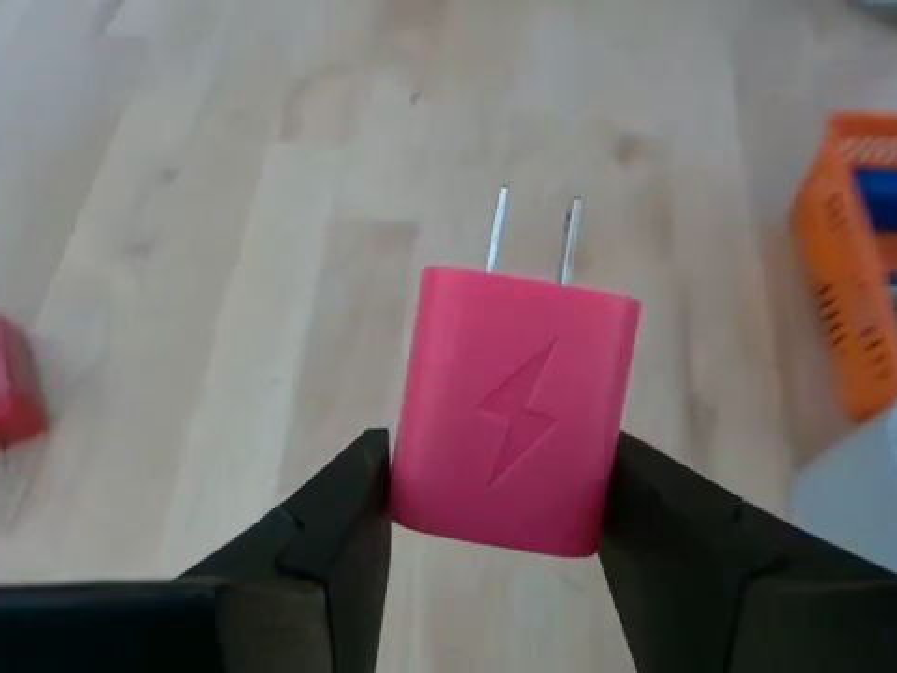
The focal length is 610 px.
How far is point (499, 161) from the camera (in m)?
0.351
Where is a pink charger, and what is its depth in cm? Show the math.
Location: (522, 343)
Edges: (411, 351), (627, 388)
Apparent span = sqrt((627 - 411)**2 + (388 - 351)**2) = 219 px
Actual span ~ 3.2 cm
Distance = focal length * actual span / apparent span = 610 * 3.2 / 219 = 8.9 cm
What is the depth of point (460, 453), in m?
0.089
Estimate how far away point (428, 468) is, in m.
0.089
